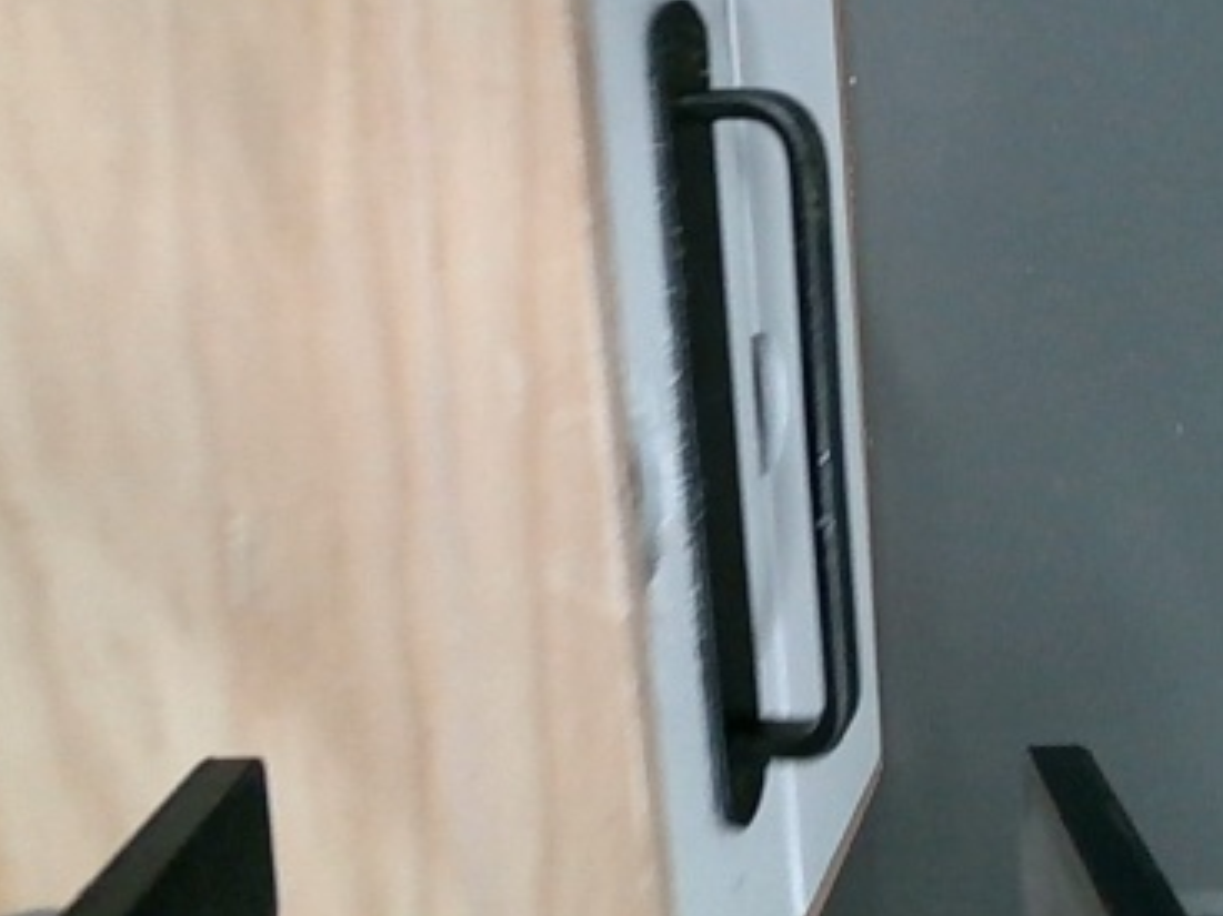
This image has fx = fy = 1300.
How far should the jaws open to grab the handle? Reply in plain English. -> The handle has a width of 1.4 inches.
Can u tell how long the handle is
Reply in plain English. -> Judging from the image, the handle is about 6.7 inches long.
